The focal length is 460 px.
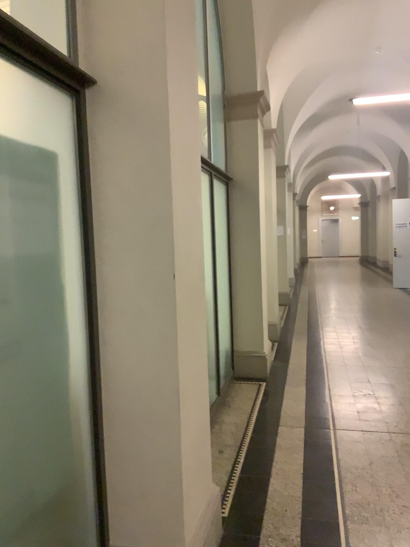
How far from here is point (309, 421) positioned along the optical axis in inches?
148

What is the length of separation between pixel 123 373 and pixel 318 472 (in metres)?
1.77

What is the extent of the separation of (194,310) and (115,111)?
2.85 ft

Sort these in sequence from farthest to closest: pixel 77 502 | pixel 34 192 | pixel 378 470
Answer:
pixel 378 470, pixel 77 502, pixel 34 192

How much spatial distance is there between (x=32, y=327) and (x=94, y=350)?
17.4 inches

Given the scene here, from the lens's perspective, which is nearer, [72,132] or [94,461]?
[72,132]

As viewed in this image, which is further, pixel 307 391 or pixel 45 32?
pixel 307 391

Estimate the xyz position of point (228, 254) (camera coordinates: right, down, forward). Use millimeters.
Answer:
(259, -140, 4852)

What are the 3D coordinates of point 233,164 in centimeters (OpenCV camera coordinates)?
(30, -108, 479)

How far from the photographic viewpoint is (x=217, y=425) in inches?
147

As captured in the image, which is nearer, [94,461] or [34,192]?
[34,192]

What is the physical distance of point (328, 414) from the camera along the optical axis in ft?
12.7

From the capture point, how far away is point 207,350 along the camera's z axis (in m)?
2.73

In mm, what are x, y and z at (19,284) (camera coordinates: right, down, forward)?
(-572, 52, 1413)

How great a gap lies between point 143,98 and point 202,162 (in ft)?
7.38

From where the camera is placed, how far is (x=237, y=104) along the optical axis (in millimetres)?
4805

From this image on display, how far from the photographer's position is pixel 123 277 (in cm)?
182

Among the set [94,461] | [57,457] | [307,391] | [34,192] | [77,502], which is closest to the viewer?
[34,192]

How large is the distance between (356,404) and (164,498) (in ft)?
8.81

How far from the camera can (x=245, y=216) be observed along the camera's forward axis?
499cm

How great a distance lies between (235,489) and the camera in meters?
2.80

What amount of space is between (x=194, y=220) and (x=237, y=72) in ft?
11.2

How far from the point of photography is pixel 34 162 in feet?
4.88
